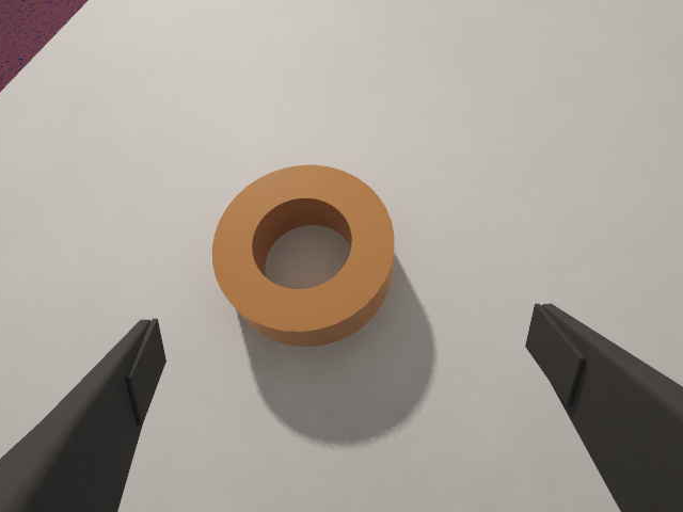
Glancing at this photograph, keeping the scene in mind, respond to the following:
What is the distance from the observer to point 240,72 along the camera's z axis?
20.7 cm

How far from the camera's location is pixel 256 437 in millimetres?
144

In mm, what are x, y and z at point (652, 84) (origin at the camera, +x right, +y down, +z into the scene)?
(118, -65, 187)

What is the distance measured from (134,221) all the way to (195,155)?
0.119 ft

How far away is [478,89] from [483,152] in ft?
0.100

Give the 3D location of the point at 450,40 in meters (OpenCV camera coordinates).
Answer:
(0.046, -0.092, 0.205)

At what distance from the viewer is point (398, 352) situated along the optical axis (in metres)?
0.152

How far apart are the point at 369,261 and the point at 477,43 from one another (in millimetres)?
119

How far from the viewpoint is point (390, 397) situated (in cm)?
14.7

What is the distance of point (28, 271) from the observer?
174mm

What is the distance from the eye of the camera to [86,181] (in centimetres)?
18.9

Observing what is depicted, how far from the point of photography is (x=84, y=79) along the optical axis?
8.39 inches

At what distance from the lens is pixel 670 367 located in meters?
0.145

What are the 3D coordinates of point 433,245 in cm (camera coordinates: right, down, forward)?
(3.2, -0.4, 16.6)

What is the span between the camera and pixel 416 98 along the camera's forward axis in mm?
193
